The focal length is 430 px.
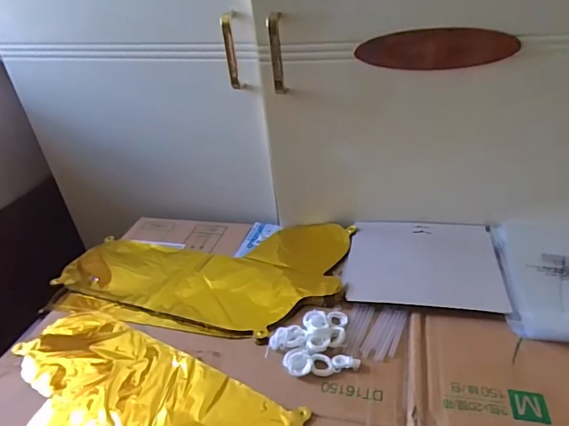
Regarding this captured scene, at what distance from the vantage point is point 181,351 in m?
0.512

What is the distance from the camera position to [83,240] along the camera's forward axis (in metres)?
1.016

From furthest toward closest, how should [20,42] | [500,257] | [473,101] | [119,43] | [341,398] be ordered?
[119,43], [20,42], [473,101], [500,257], [341,398]

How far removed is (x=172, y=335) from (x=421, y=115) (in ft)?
1.592

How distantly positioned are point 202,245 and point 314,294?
232 mm

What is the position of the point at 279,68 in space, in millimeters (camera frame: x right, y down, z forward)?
(-6, -192, 577)

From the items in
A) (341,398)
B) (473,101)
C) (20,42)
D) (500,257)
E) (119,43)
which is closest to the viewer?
(341,398)

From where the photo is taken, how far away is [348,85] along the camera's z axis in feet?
2.115

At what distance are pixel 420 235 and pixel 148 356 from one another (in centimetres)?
40.7

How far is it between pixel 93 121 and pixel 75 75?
0.340ft

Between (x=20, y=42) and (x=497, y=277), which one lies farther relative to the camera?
(x=20, y=42)

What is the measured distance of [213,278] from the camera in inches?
24.42

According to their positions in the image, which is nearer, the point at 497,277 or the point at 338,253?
the point at 497,277

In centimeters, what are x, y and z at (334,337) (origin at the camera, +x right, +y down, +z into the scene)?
(5.8, 14.3, 49.4)

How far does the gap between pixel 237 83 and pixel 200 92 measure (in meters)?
0.537

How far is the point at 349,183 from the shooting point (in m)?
0.713

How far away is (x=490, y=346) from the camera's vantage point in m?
0.475

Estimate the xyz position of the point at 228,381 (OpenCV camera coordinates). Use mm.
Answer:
(-59, 181, 466)

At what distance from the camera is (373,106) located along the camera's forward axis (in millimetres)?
665

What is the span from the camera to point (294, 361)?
47.0cm

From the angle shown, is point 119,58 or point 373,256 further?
point 119,58

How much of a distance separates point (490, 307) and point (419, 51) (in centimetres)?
33.0

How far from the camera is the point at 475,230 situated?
64.0cm
